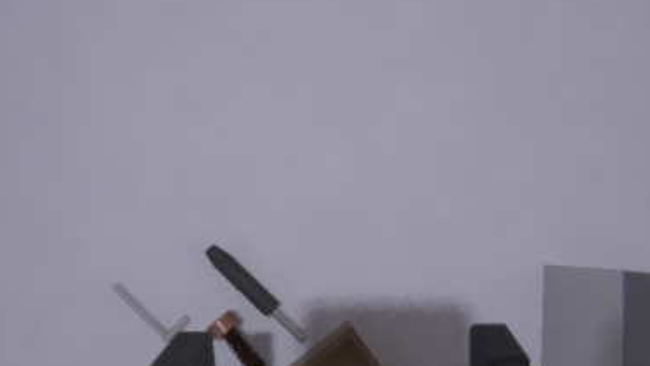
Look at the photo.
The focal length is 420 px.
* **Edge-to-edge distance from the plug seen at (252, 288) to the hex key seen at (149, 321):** 2 centimeters
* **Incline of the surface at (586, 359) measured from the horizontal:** 90°
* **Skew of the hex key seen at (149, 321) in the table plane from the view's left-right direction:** 44°
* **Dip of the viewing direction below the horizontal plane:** 81°
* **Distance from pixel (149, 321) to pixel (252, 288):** 4 centimeters
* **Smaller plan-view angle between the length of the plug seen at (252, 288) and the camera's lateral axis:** 44°
